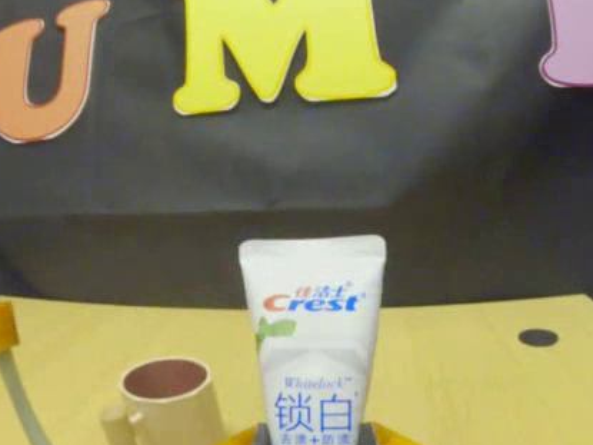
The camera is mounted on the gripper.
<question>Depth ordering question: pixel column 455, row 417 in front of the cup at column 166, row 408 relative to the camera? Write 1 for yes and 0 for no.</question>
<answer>0</answer>
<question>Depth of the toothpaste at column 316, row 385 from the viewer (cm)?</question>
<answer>11.8 cm.</answer>
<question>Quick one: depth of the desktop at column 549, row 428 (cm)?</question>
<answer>It's 34.2 cm away.</answer>
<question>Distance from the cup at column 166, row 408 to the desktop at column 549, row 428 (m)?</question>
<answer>Approximately 0.343 m.</answer>
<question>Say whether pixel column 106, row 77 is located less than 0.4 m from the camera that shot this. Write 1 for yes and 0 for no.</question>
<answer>0</answer>
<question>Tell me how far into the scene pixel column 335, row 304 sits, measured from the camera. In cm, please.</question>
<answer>The depth is 11.7 cm.</answer>
